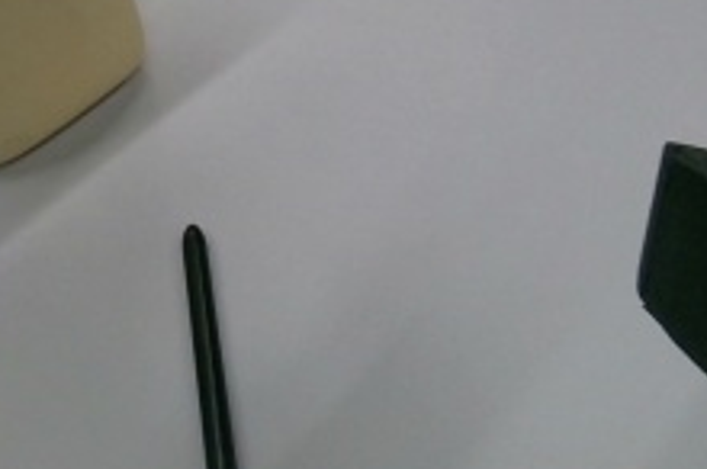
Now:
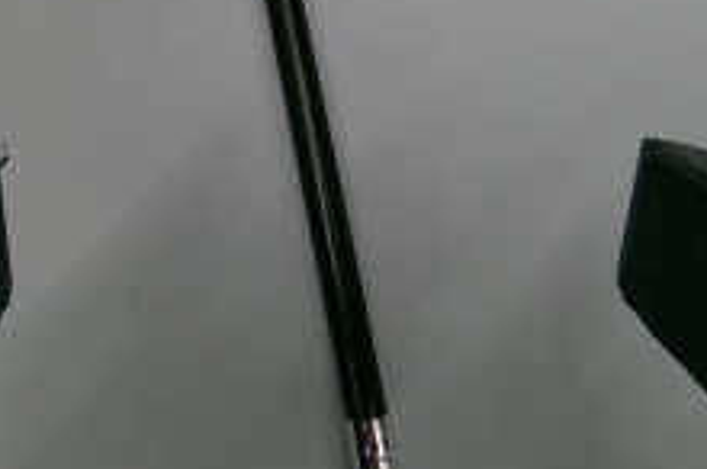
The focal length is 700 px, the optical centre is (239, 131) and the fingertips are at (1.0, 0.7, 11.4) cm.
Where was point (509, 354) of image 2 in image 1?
out of view
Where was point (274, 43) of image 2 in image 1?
[191, 315]
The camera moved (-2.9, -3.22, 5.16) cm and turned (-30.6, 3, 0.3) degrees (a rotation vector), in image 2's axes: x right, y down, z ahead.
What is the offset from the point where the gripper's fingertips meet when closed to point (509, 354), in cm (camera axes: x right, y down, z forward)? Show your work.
In image 1: out of view, so can't triangulate
Depth: about 12.2 cm
Right of the camera = (x - centre x) * depth / focal length = (509 - 239) * 12.2 / 700 = 4.7 cm
Down from the camera = (y - centre y) * depth / focal length = (354 - 131) * 12.2 / 700 = 3.9 cm
Offset = (right, down, depth) - fingertips = (4.7, 3.9, 12.2) - (1.0, 0.7, 11.4) = (3.7, 3.2, 0.8) cm
If I closed now, would that point be between the fingertips? no
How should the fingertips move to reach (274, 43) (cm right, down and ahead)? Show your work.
In image 1: (191, 315)
Lens distortion: small
With the camera's turn undone = (191, 315) rotated by (30.6, -3, -0.3) degrees = (153, -68)
Disparity in x = 153 - 274 = -121 px
Pixels from centre = 153 - 239 = -86 px
Depth = (focal length * move right - pixels from centre * move ahead) / disparity = (700 * (-2.9) - (-86) * 5.16) / (-121) = (-2030 - (-443.76)) / (-121) = -1586.24 / (-121) = 13.1 cm
Right of the camera = (x - centre x) * depth / focal length = (274 - 239) * 13.1 / 700 = 0.7 cm
Down from the camera = (y - centre y) * depth / focal length = (43 - 131) * 13.1 / 700 = -1.6 cm
Offset = (right, down, depth) - fingertips = (0.7, -1.6, 13.1) - (1.0, 0.7, 11.4) = (-0.3, -2.3, 1.7) cm
If I closed now, would that point be between the fingertips? no
